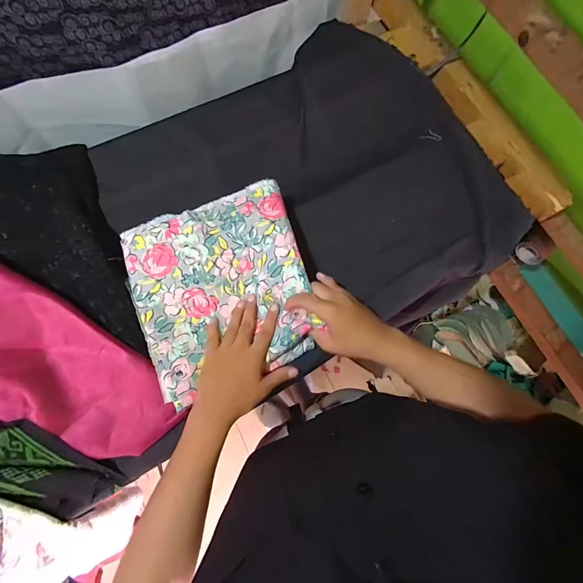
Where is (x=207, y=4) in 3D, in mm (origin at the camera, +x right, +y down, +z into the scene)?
(-153, -524, 589)

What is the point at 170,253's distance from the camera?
43.7 centimetres

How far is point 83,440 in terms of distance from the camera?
0.38 metres

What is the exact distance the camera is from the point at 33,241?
42.1 centimetres

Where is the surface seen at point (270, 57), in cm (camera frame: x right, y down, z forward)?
(-4.9, -54.2, 74.7)

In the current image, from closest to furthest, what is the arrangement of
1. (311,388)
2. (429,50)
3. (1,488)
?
(1,488) < (429,50) < (311,388)

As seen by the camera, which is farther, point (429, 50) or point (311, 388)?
point (311, 388)

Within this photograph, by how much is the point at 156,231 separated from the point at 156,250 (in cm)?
2.6

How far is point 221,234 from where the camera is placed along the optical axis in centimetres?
43.2

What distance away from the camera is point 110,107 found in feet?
2.22

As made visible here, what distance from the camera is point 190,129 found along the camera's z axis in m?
0.52

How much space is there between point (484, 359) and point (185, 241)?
645mm

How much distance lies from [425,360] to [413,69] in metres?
0.51

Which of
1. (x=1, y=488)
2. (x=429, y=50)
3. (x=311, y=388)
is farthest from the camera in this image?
(x=311, y=388)

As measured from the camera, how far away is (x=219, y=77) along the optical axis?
0.74m

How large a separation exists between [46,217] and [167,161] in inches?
7.59

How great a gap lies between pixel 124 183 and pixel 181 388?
33.5 centimetres

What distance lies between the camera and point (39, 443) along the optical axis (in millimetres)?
363

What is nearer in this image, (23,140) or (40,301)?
(40,301)

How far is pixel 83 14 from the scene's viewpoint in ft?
1.67

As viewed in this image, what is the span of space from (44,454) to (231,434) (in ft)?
2.99

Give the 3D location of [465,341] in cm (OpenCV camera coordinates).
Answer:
(37.2, 10.7, 69.0)
